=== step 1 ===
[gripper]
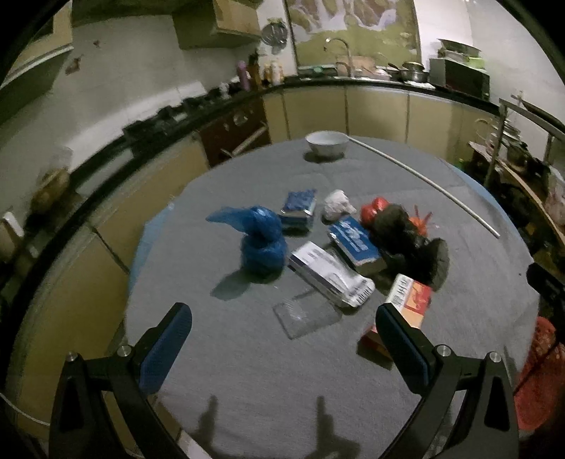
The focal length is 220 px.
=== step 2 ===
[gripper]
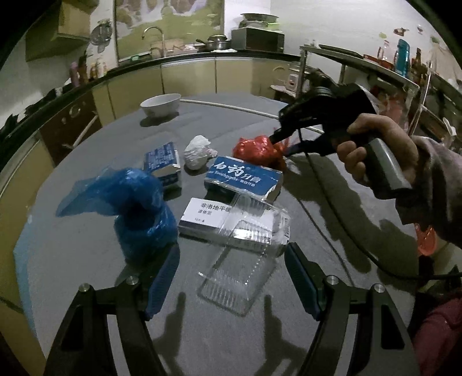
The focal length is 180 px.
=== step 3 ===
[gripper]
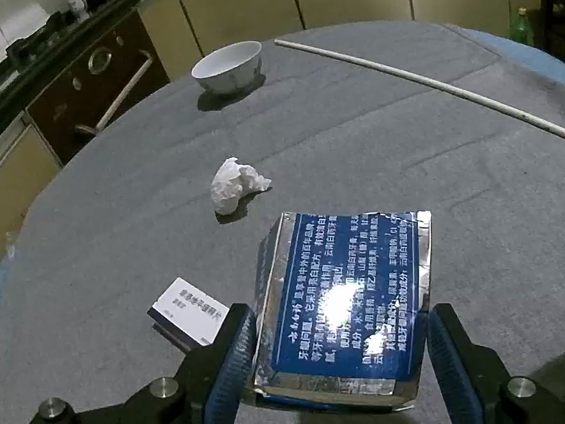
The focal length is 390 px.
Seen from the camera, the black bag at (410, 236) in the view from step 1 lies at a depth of 9.7 inches.
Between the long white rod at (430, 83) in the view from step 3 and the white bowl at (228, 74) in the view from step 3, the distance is 11.3 inches.
